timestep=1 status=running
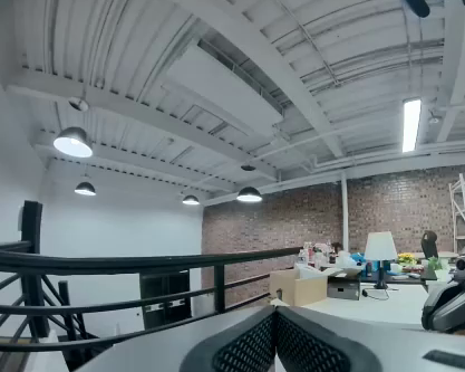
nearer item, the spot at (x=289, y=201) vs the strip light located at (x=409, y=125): The strip light located at (x=409, y=125)
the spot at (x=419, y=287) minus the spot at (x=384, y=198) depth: -6 feet
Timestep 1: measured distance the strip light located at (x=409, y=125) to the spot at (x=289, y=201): 10 feet
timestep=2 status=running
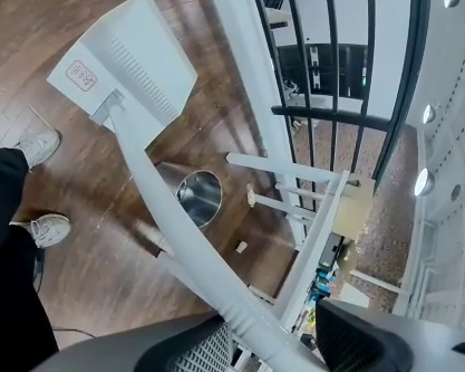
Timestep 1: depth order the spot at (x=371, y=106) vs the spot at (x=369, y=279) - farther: The spot at (x=371, y=106)
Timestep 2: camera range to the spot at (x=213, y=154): 4 feet
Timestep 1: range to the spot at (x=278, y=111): 7 feet
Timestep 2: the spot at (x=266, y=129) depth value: 5 feet
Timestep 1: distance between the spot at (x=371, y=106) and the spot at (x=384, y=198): 6 feet
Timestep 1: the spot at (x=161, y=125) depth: 9 feet
